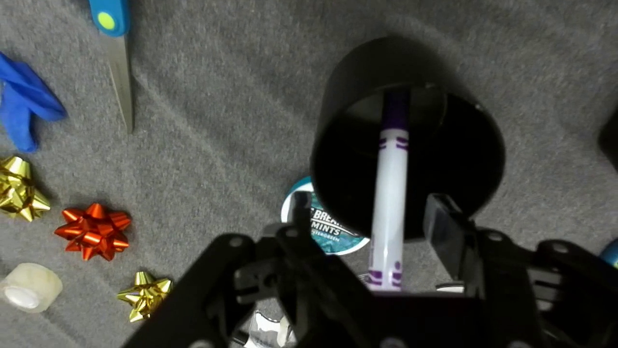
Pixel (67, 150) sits 0.30 metres from the camera.
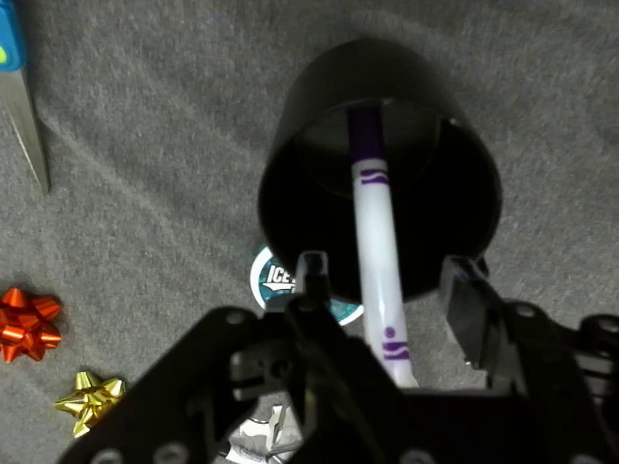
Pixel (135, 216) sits 0.30 metres from the camera.
